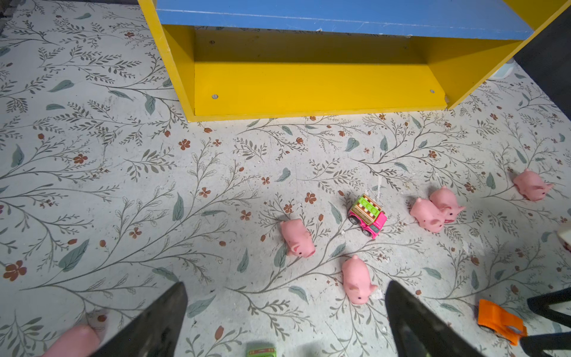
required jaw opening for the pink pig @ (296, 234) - 3.1 cm
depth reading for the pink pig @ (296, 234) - 23.4 cm
